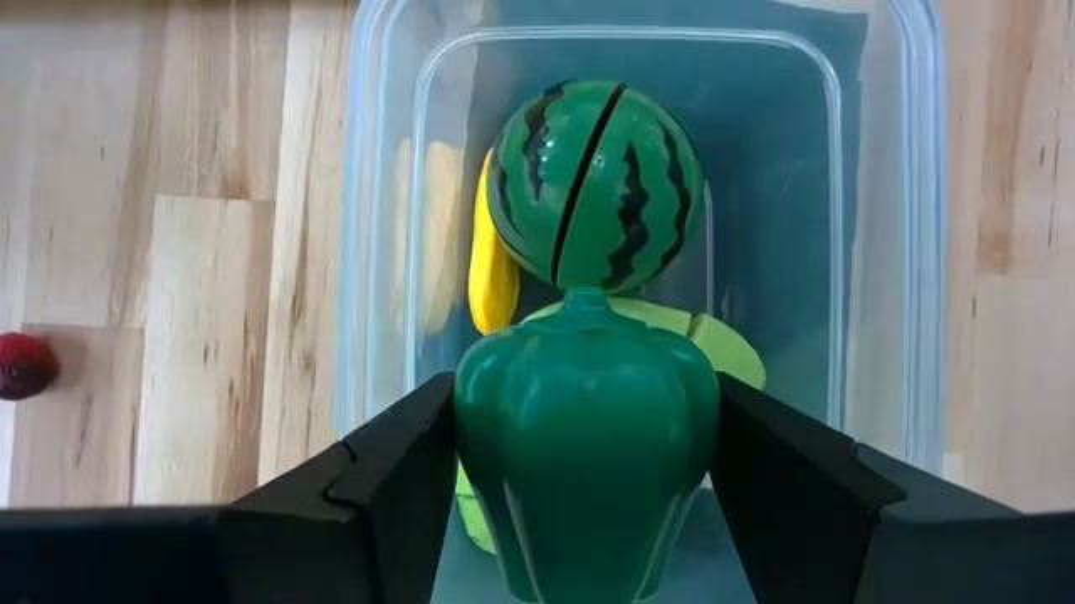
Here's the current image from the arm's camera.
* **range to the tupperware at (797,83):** 14.3 centimeters
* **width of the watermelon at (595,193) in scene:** 5.7 centimeters
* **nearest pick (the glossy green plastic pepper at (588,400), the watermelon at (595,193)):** the glossy green plastic pepper
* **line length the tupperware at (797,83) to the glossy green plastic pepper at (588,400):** 11.3 centimeters
